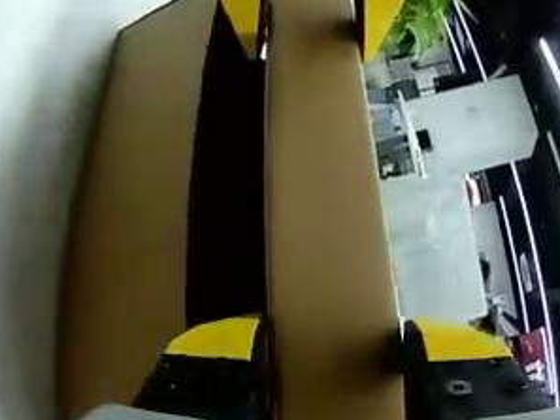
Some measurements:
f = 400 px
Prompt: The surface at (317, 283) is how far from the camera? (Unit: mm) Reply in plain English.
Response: The camera sees the surface at (317, 283) at a depth of 122 millimetres.

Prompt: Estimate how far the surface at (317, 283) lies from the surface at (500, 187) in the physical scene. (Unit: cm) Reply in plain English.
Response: In the real scene, the surface at (500, 187) and the surface at (317, 283) are separated by 592.6 centimetres, point to point.

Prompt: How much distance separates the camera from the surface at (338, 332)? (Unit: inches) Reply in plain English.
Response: From where the picture was taken, the surface at (338, 332) is about 4.5 inches away.

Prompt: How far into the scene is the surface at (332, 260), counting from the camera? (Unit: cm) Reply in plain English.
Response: From where the picture was taken, the surface at (332, 260) is about 12.5 centimetres away.

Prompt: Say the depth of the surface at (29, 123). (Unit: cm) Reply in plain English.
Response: Measured from the camera, the surface at (29, 123) is 17.6 centimetres away.

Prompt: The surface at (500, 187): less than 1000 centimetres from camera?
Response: yes

